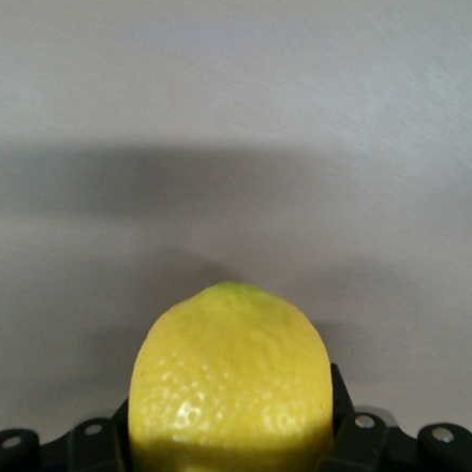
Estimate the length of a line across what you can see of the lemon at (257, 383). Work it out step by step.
True size ~ 5.5 cm
Opposite edges: (131, 383), (330, 383)
Size in pixels = 330 - 131 = 199 px
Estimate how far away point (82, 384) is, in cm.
19.8
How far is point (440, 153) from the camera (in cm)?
17.3
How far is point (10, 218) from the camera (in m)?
0.182
